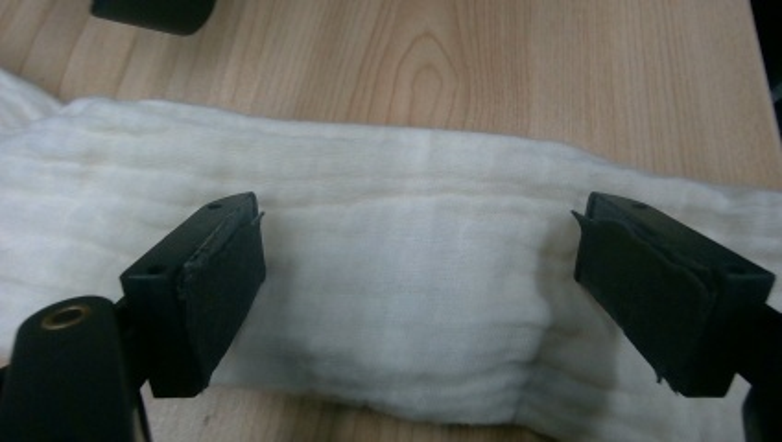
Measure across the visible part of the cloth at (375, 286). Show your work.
Actual size ≈ 7.1 cm
Opposite edges: (359, 404), (397, 127)
Apparent size = sqrt((397 - 359)^2 + (404 - 127)^2) = 280 px
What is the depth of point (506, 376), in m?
0.09
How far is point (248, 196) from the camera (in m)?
0.09
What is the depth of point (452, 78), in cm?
13.3
